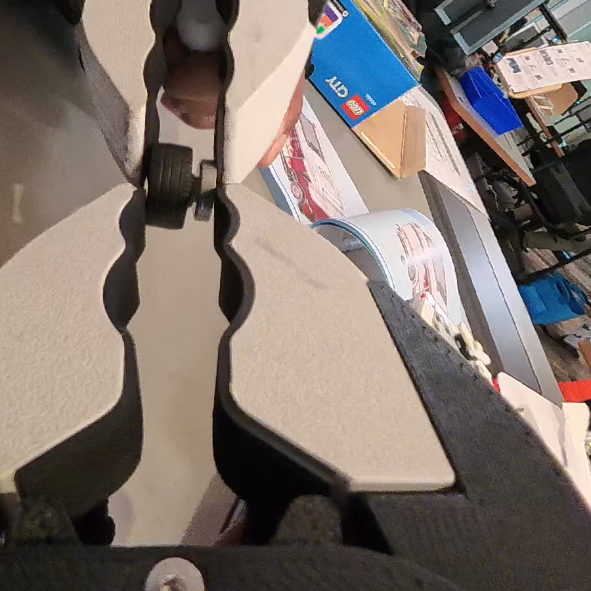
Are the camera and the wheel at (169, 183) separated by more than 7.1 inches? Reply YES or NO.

NO

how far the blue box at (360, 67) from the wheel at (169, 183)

Around 16.6 inches

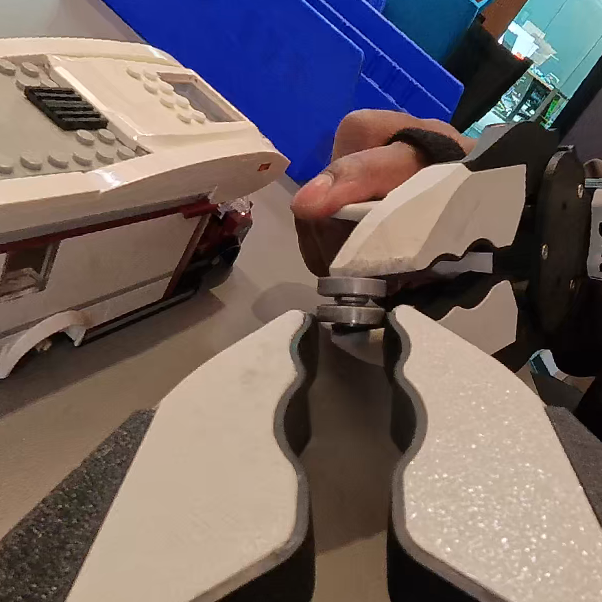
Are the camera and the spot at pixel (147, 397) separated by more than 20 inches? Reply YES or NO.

NO

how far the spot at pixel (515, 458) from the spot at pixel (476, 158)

Around 4.5 inches

